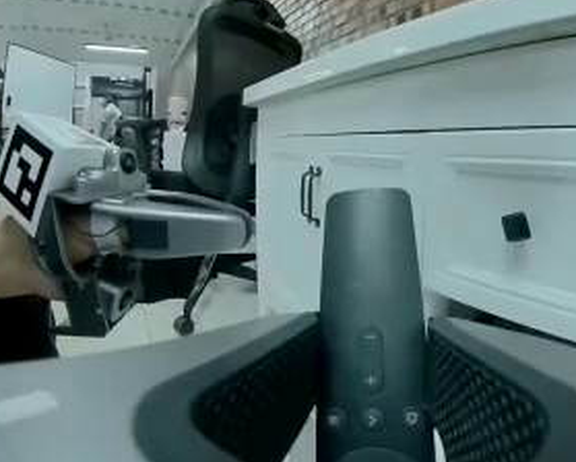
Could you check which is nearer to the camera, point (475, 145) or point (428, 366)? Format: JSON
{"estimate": "point (428, 366)"}
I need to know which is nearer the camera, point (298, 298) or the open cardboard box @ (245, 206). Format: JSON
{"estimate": null}
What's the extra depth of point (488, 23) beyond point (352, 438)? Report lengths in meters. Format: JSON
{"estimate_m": 0.123}
